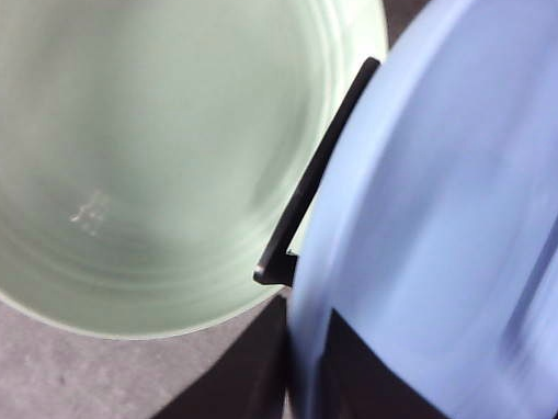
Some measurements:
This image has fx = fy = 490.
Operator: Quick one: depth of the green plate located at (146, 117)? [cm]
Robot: 23 cm
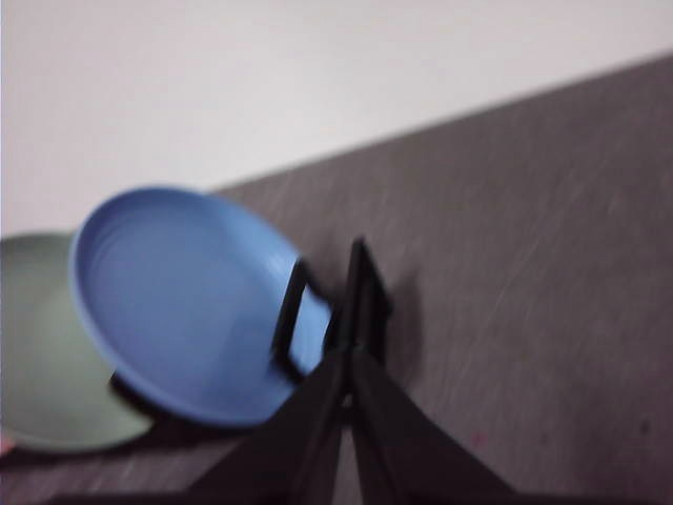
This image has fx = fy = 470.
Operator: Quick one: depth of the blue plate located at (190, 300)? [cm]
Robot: 35 cm
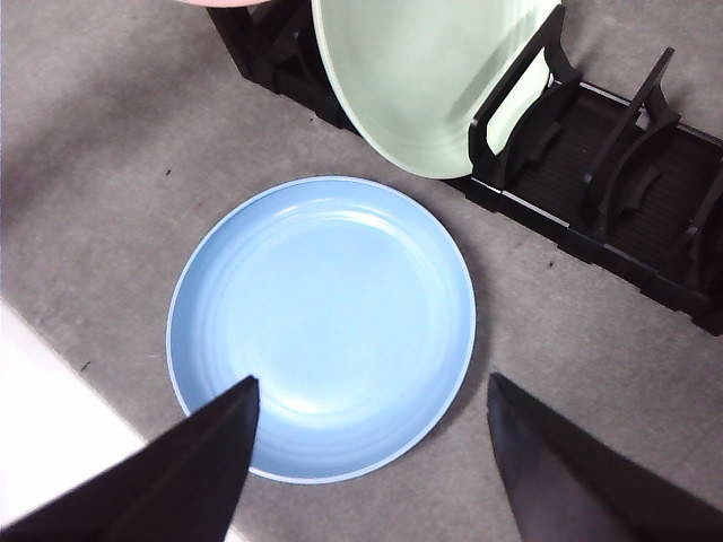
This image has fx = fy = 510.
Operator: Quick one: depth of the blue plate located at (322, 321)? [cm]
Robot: 34 cm
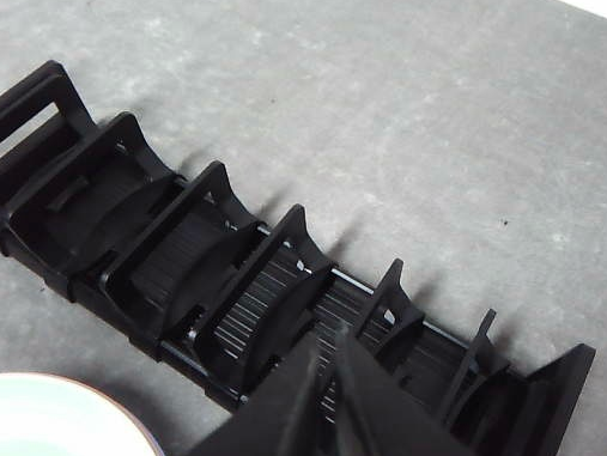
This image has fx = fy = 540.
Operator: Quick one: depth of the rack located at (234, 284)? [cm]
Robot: 31 cm
